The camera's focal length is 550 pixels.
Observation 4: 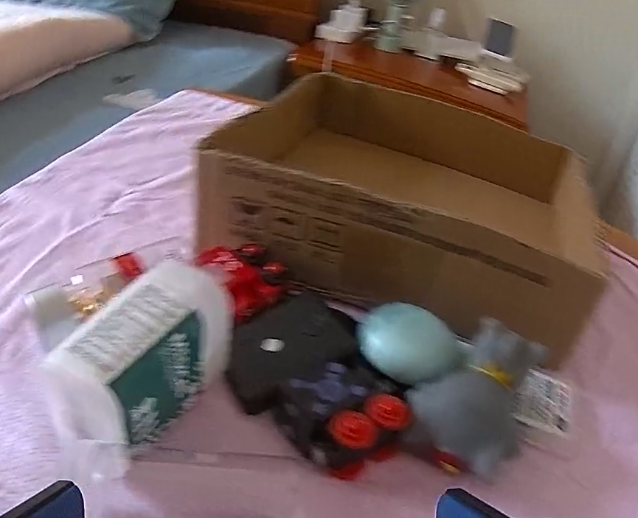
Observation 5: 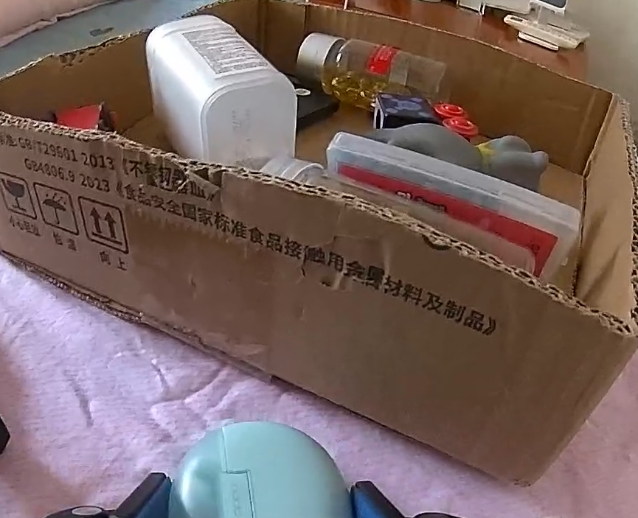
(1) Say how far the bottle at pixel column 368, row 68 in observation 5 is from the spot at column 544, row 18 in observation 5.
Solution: ~77.2 centimetres
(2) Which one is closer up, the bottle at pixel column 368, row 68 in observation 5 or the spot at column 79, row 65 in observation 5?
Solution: the spot at column 79, row 65 in observation 5
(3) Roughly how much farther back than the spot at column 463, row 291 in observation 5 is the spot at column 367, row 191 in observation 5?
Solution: ~4.1 centimetres
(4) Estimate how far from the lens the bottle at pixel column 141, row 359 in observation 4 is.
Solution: ~20.0 centimetres
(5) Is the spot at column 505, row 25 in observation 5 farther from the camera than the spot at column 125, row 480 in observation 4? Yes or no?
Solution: yes
